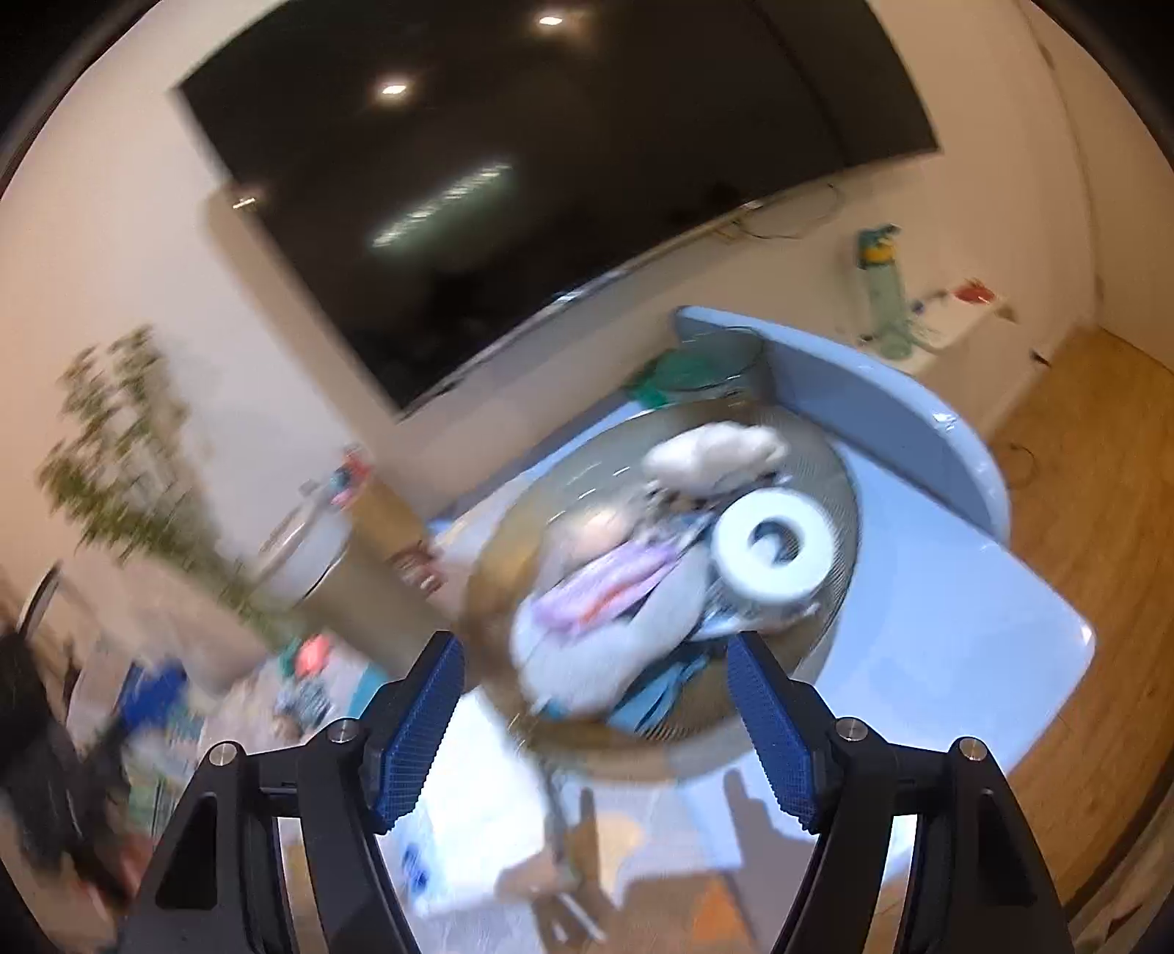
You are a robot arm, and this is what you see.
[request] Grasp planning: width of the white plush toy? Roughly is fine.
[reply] 44 millimetres.
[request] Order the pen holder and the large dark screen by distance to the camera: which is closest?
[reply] The large dark screen.
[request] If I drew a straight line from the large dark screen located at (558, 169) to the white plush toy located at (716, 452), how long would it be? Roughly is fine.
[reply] 337 millimetres.
